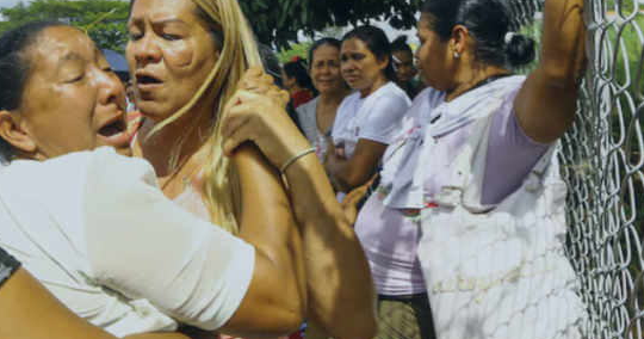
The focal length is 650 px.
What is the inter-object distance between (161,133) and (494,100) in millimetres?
1100

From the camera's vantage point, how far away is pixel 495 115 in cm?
207

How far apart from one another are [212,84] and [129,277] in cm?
82

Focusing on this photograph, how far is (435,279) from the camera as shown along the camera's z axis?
2185 millimetres

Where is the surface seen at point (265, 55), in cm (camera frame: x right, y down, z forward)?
(-30, -60, 340)

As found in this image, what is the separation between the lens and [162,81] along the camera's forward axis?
173cm

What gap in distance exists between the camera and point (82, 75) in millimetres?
1521

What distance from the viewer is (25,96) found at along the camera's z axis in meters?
1.47

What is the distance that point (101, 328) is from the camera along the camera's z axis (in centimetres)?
102

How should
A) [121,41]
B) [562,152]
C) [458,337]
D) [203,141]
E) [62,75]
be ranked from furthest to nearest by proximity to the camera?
[121,41] → [562,152] → [458,337] → [203,141] → [62,75]

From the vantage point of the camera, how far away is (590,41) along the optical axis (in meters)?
1.48

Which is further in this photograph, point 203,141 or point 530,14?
point 530,14

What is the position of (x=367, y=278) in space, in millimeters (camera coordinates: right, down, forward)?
(98, 242, 1486)

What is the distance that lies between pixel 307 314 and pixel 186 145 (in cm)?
63

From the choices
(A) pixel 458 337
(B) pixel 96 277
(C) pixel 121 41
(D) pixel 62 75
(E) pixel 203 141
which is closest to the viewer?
(B) pixel 96 277

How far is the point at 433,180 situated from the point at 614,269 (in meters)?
0.83

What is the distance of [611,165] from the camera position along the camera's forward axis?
1.51 meters

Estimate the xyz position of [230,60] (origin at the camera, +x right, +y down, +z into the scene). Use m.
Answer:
(-0.26, -0.31, 1.80)

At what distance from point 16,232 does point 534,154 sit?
1465 millimetres

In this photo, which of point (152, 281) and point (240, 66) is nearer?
point (152, 281)

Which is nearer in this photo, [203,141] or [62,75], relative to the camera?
[62,75]

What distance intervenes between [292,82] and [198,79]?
449cm

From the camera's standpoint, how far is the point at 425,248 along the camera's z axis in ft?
7.32
